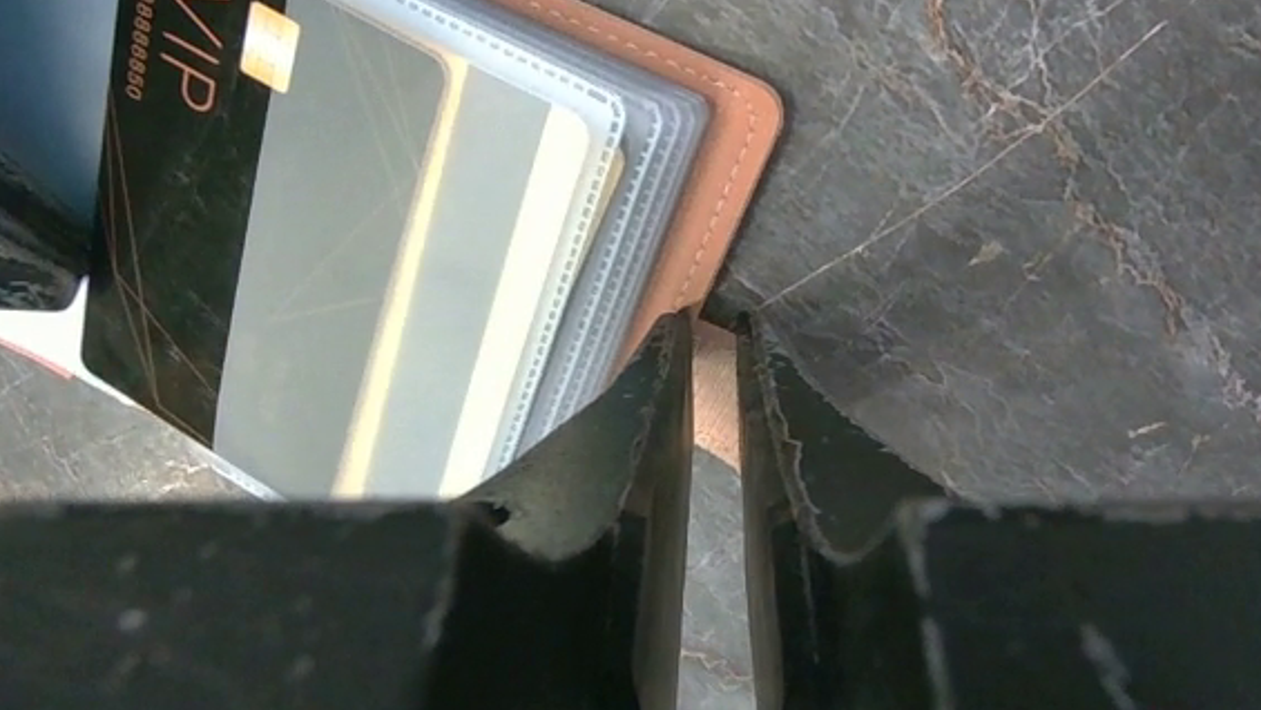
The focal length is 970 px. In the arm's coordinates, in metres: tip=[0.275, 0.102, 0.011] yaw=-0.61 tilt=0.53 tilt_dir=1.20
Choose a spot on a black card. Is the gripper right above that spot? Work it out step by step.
Black card: at (186, 117)
Going straight down, the gripper lands at: (717, 314)
Gap right in the picture ≈ -0.078 m
Gap up in the picture ≈ 0.032 m
Picture right, in the arm's axes = (cos(yaw), sin(yaw)) = (cos(-0.61), sin(-0.61)) = (0.820, -0.573)
Picture up, in the arm's axes = (-sin(yaw), cos(yaw)) = (0.573, 0.820)
Move = gap right × picture right + gap up × picture up = -0.078 × (0.820, -0.573) + 0.032 × (0.573, 0.820) = (-0.046, 0.071) m
New position = tip + move = (0.275, 0.102) + (-0.046, 0.071) = (0.229, 0.173) m
Length of the move = √((-0.046)² + 0.071²) = 0.085 m
Lined up (within 0.02 m)? 0.085 ≥ 0.02, so no
